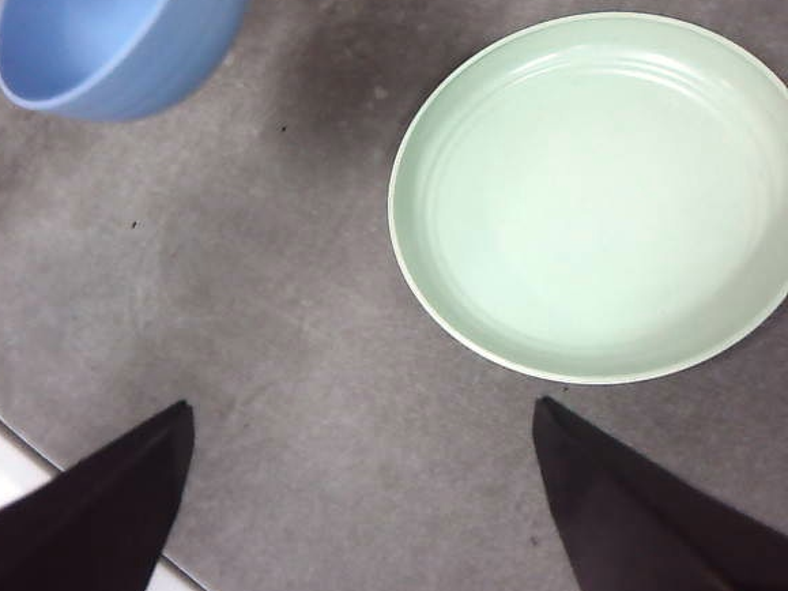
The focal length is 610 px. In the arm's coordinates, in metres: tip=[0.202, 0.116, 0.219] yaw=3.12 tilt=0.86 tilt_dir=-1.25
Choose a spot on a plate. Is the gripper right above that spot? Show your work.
Plate: pixel (591, 198)
Where the gripper would land: (510, 495)
Error right in the image ≈ 0.056 m
Error up in the image ≈ 0.145 m
Image right, in the arm's axes = (cos(yaw), sin(yaw)) = (cos(3.12), sin(3.12)) = (-1.000, 0.022)
Image up, in the arm's axes = (-sin(yaw), cos(yaw)) = (-0.022, -1.000)
Move = error right * image right + error up * image up = 0.056 * (-1.000, 0.022) + 0.145 * (-0.022, -1.000) = (-0.059, -0.144) m
New position = tip + move = (0.202, 0.116) + (-0.059, -0.144) = (0.143, -0.028) m
Length of the move = sqrt((-0.059)^2 + (-0.144)^2) = 0.156 m
Lined up (within 0.02 m)? 0.156 >= 0.02, so no
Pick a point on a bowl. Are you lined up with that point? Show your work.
Bowl: pixel (123, 22)
Where the gripper would land: (510, 495)
Error right in the image ≈ -0.153 m
Error up in the image ≈ 0.215 m
Image right, in the arm's axes = (cos(yaw), sin(yaw)) = (cos(3.12), sin(3.12)) = (-1.000, 0.022)
Image up, in the arm's axes = (-sin(yaw), cos(yaw)) = (-0.022, -1.000)
Move = error right * image right + error up * image up = -0.153 * (-1.000, 0.022) + 0.215 * (-0.022, -1.000) = (0.148, -0.218) m
New position = tip + move = (0.202, 0.116) + (0.148, -0.218) = (0.350, -0.102) m
Length of the move = sqrt(0.148^2 + (-0.218)^2) = 0.263 m
Lined up (within 0.02 m)? 0.263 >= 0.02, so no
